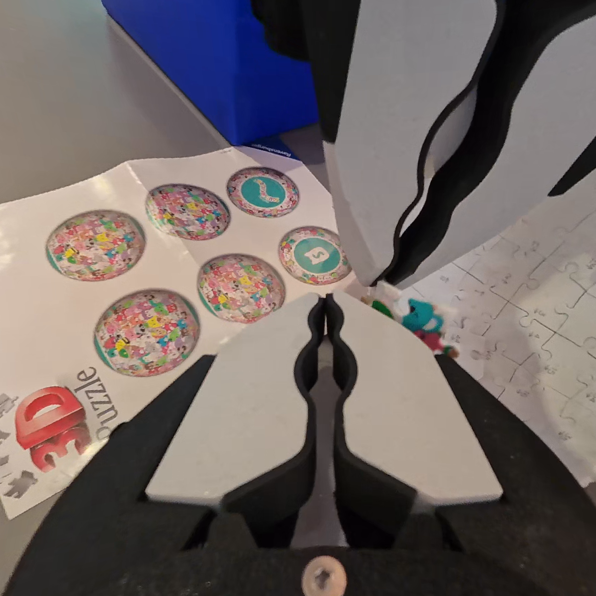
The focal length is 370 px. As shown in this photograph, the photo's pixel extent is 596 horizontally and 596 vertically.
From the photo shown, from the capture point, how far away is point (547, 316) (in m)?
0.18

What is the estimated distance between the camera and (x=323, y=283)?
210mm

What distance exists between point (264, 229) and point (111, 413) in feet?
0.41

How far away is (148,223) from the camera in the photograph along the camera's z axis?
0.21m

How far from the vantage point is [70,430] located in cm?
15.3

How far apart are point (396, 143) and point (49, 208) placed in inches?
7.77

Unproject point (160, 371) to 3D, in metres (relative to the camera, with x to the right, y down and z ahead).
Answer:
(-0.061, 0.034, 0.171)

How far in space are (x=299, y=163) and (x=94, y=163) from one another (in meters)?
0.12

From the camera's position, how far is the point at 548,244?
172 millimetres

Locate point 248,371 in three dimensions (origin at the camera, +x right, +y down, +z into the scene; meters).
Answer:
(-0.012, 0.018, 0.090)

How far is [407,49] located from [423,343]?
0.219 feet

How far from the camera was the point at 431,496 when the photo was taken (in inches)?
2.32

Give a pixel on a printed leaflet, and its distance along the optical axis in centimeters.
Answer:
[8, 288], 18.3 centimeters

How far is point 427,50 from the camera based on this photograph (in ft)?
0.24

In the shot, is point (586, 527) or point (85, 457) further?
point (85, 457)

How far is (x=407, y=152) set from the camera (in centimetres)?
8.9

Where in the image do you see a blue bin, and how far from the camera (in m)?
[199, 25], 0.220 m
